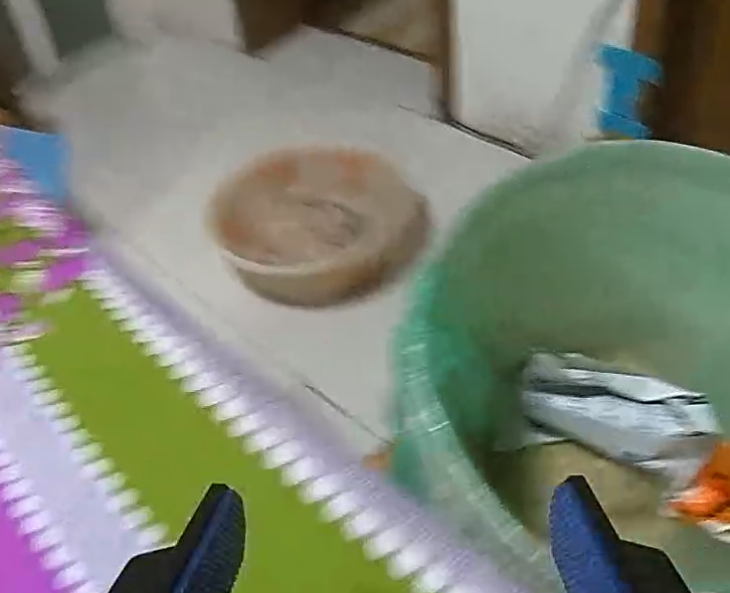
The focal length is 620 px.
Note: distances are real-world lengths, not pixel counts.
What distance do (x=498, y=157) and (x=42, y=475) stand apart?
1447 millimetres

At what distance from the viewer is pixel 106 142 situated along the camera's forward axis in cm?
178.8

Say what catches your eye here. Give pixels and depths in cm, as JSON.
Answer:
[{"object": "green-lined bin", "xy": [687, 185], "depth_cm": 30.5}, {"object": "pink basin", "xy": [320, 220], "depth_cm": 134.3}]

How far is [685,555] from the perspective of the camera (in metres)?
0.28

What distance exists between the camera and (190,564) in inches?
3.38

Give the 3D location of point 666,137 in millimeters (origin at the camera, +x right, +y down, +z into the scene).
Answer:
(726, -402, 1348)

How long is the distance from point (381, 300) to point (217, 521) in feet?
3.72

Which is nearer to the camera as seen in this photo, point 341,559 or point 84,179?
point 341,559

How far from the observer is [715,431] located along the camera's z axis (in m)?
0.31

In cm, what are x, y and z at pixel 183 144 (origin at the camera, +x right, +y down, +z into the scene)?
(-52.6, -44.5, 170.4)

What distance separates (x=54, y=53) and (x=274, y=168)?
140.9 cm

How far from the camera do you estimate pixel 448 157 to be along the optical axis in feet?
5.00

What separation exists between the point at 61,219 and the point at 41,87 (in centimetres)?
231.3

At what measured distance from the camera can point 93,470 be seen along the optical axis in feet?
0.65

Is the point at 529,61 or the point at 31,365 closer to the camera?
the point at 31,365

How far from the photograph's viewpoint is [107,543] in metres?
0.18

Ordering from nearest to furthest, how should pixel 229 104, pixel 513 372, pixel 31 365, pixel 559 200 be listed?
pixel 31 365
pixel 559 200
pixel 513 372
pixel 229 104

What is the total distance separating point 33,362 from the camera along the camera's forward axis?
23.5 cm
